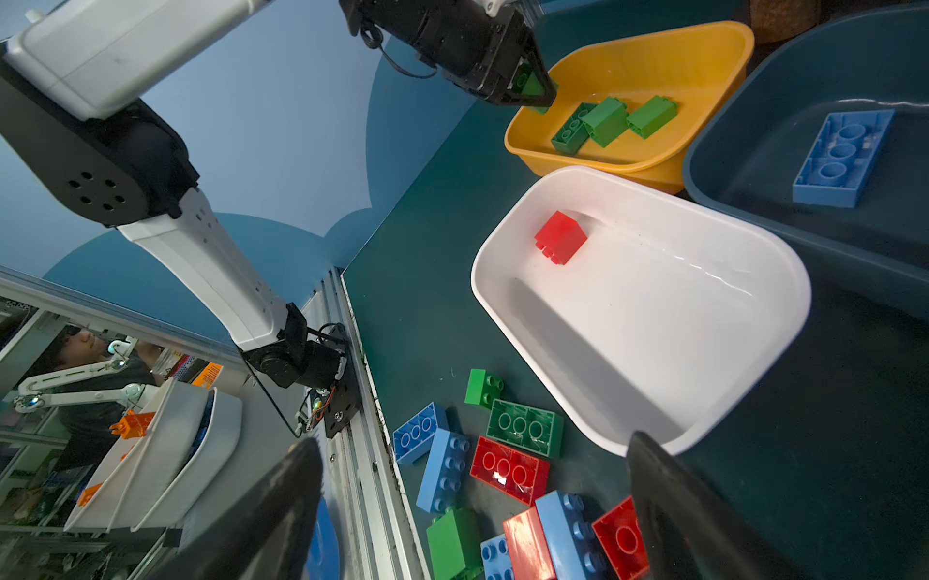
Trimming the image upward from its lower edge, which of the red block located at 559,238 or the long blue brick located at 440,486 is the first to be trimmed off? the long blue brick
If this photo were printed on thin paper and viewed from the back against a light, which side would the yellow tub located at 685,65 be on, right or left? left
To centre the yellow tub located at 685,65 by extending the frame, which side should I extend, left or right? right
